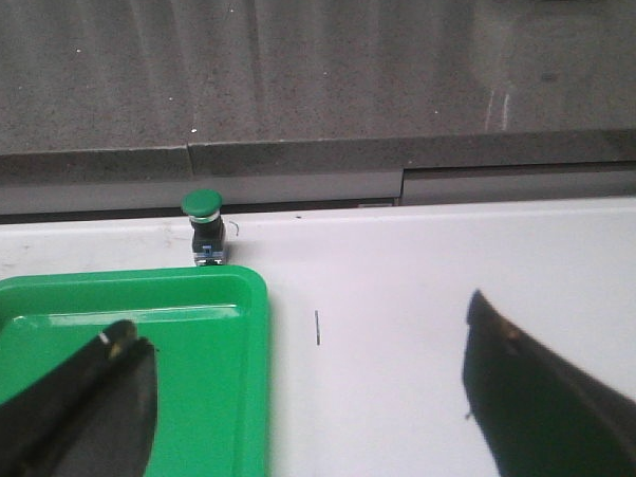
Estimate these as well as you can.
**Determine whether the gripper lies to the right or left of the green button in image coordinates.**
Right

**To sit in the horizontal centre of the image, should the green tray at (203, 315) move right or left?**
Right

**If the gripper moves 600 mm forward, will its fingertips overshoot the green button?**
Yes

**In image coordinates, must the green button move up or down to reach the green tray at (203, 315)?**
Down

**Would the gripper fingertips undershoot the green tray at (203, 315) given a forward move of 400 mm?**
No

